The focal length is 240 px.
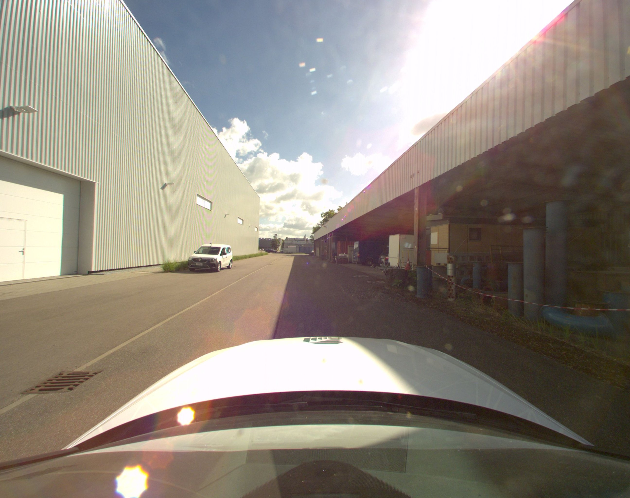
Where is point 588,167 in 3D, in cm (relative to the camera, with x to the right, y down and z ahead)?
(1100, -324, 963)

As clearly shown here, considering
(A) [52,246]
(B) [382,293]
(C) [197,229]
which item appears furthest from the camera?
(C) [197,229]

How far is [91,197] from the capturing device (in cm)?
1132

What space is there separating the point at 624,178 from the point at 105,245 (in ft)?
80.3

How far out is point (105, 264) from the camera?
12133 millimetres

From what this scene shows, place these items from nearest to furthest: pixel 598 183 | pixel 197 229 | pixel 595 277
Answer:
pixel 595 277, pixel 598 183, pixel 197 229

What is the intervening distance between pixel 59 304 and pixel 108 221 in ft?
26.0

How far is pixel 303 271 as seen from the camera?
54.1 feet

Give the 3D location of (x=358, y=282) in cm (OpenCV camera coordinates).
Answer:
(180, 156, 1077)

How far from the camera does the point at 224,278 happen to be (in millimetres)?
12613

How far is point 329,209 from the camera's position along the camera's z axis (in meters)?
71.9

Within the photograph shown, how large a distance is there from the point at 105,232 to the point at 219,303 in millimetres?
9860

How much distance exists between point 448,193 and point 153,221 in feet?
64.3

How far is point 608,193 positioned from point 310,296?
1643 centimetres

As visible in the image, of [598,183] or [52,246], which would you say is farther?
[598,183]

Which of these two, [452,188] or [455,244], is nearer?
[455,244]

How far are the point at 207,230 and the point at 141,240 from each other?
11.0m

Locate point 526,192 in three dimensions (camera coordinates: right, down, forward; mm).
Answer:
(11705, -3084, 13303)

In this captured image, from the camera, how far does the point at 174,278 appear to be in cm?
1149

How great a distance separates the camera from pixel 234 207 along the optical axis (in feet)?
120

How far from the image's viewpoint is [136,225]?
14.3 m

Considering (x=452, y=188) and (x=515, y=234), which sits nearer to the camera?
(x=515, y=234)

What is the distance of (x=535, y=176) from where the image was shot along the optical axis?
11124 millimetres
